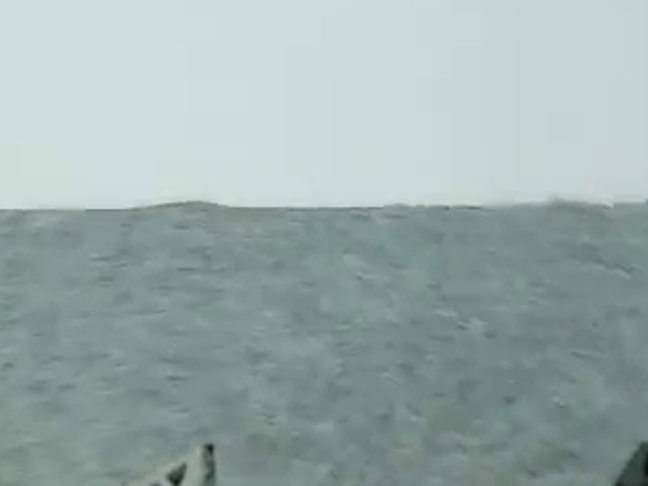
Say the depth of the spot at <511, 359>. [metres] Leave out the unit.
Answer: 0.314
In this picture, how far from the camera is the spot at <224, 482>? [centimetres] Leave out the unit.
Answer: 27.5
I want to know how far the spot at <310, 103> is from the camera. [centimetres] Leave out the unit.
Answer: 38.5
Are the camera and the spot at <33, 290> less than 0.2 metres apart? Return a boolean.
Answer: False
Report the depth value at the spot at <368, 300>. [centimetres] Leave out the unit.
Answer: 33.8
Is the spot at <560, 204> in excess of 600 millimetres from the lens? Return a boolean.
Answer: False
